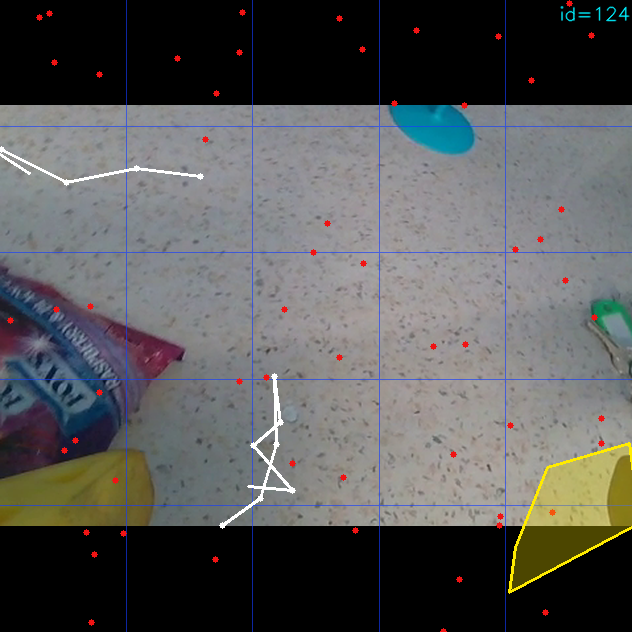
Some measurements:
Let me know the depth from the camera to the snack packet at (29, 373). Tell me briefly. Approximately 173 mm.
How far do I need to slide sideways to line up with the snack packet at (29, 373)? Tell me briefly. Approximately 119 mm to the left.
